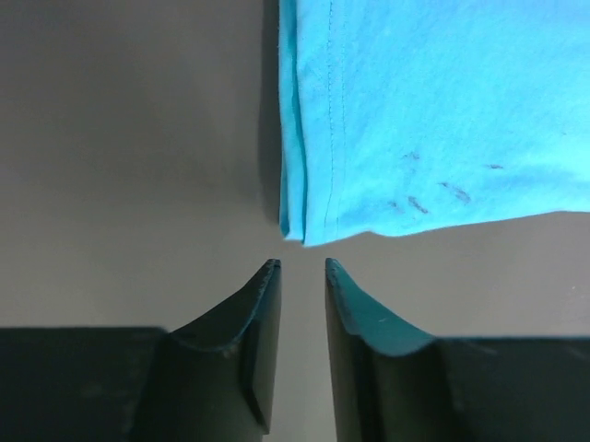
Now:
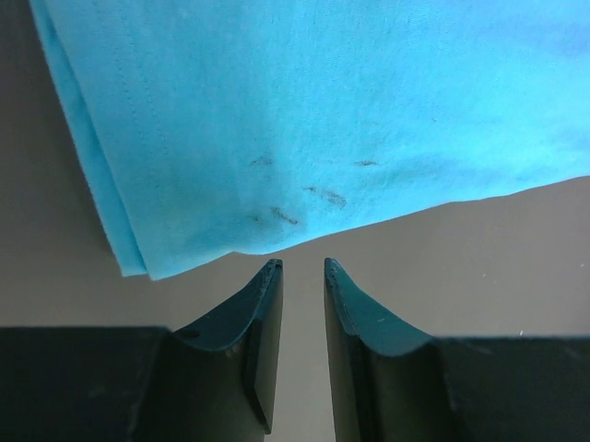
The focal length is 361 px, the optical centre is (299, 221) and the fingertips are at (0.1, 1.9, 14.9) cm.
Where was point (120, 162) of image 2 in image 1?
[312, 148]
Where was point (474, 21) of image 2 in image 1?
out of view
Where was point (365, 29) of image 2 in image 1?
[523, 49]
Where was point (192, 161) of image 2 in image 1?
[360, 151]
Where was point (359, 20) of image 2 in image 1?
[520, 42]
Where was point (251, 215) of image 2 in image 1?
[392, 201]
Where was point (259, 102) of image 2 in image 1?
[421, 106]
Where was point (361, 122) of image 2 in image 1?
[498, 129]
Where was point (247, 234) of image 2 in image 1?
[385, 217]
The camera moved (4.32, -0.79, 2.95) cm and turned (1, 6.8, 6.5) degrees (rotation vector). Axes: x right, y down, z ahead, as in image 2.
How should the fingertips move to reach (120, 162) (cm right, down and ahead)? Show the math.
In image 1: (312, 148)
Lens distortion: small
Corrected for the turn = (312, 148) rotated by (-1, -6.8, -6.5) degrees = (261, 156)
Shift in x = 261 - 120 = 141 px
Pixels from centre = 261 - 299 = -38 px
Depth = (focal length · move right - pixels from centre · move ahead) / shift = (361 · 4.32 - (-38) · 2.95) / 141 = (1559.52 - (-112.1)) / 141 = 1671.62 / 141 = 11.9 cm
Right of the camera = (x - centre x) · depth / focal length = (120 - 299) · 11.9 / 361 = -5.9 cm
Down from the camera = (y - centre y) · depth / focal length = (162 - 221) · 11.9 / 361 = -1.9 cm
Offset = (right, down, depth) - fingertips = (-5.9, -1.9, 11.9) - (0.1, 1.9, 14.9) = (-6.0, -3.8, -3.0) cm
Is that point where the fingertips would close? no
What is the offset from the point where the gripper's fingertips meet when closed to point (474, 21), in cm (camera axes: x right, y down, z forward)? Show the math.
In image 1: out of view, so can't triangulate
Depth by eye ≈ 15.4 cm
Right of the camera ≈ 7.6 cm
Down from the camera ≈ -8.7 cm
Offset = (right, down, depth) - fingertips = (7.6, -8.7, 15.4) - (0.1, 1.9, 14.9) = (7.5, -10.6, 0.5) cm
Is that point where the fingertips would close? no
